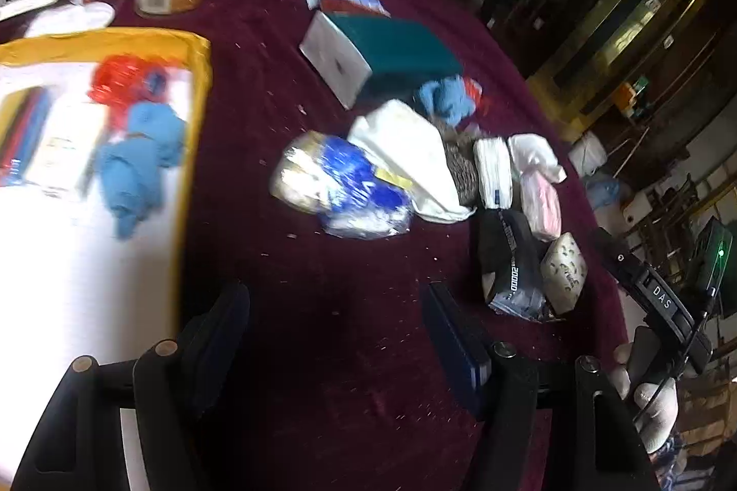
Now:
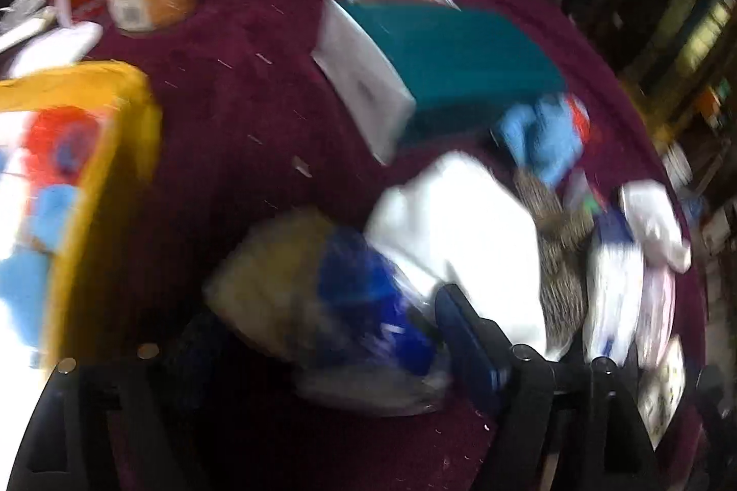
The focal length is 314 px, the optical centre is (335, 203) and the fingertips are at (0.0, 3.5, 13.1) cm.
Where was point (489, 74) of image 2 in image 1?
[412, 60]
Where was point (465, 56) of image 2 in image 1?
[397, 50]
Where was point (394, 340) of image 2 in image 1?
[370, 190]
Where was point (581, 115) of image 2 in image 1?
[474, 88]
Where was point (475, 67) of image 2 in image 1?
[403, 56]
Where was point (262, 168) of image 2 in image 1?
[278, 109]
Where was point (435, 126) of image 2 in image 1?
[380, 89]
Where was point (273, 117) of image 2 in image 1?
[278, 81]
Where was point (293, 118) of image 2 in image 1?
[291, 83]
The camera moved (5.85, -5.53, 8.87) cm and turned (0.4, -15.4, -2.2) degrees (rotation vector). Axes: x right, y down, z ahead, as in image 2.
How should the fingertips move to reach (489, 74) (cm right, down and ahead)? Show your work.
In image 1: (412, 60)
Lens distortion: too large to triangulate
Estimated depth ≈ 13.7 cm
Right of the camera ≈ 7.9 cm
Down from the camera ≈ -6.6 cm
Offset = (right, down, depth) - fingertips = (7.9, -6.6, 13.7) - (0.0, 3.5, 13.1) = (7.9, -10.1, 0.6) cm
Between the fingers? no
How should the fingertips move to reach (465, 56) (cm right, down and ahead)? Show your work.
In image 1: (397, 50)
Lens distortion: too large to triangulate
Estimated depth ≈ 13.9 cm
Right of the camera ≈ 6.7 cm
Down from the camera ≈ -7.5 cm
Offset = (right, down, depth) - fingertips = (6.7, -7.5, 13.9) - (0.0, 3.5, 13.1) = (6.7, -11.0, 0.8) cm
Between the fingers? no
